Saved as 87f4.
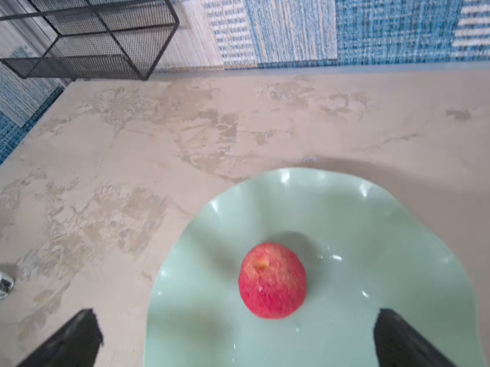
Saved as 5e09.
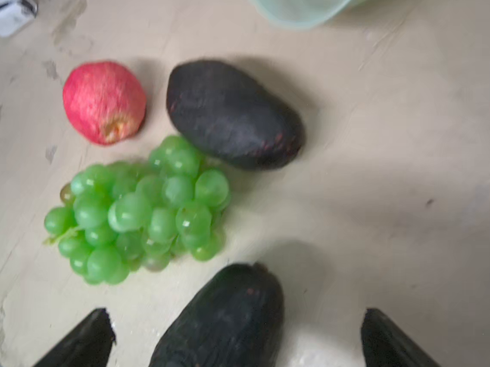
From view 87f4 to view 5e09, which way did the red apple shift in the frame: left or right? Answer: Left
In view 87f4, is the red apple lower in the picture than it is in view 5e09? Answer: Yes
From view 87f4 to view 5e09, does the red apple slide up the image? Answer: Yes
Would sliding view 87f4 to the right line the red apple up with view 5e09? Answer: No
